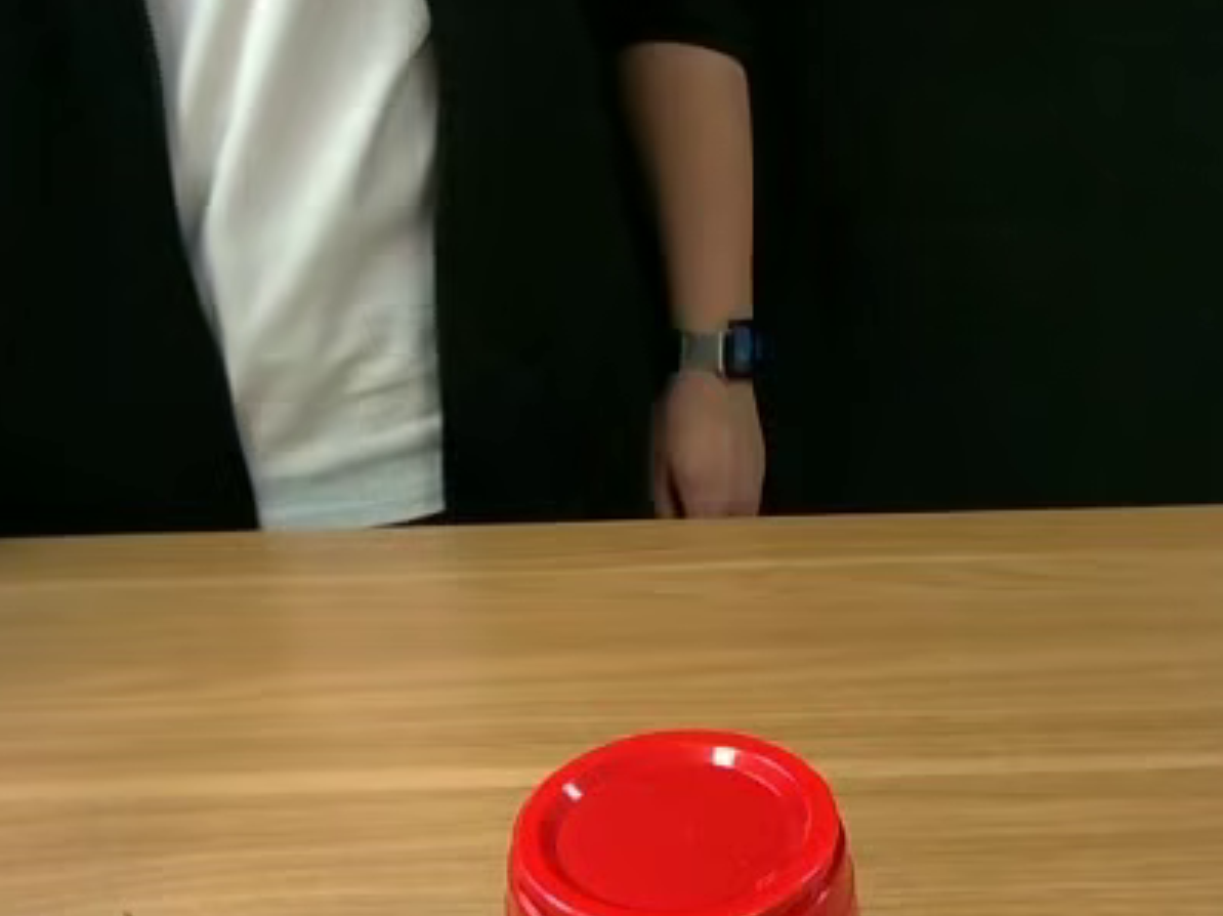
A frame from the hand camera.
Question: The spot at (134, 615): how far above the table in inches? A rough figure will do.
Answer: It's 0 inches up.

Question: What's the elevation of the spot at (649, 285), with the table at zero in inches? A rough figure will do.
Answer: Its height is 4 inches.

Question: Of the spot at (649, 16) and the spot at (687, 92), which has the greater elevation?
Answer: The spot at (649, 16) is higher.

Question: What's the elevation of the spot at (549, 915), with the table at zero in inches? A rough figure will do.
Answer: Its height is 4 inches.

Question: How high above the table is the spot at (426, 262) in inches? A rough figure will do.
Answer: It's 5 inches up.

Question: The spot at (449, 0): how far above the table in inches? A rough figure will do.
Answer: It's 10 inches up.

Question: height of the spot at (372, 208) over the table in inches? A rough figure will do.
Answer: Its height is 6 inches.

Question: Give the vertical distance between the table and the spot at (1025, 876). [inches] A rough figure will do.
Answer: Its height is 0 inches.

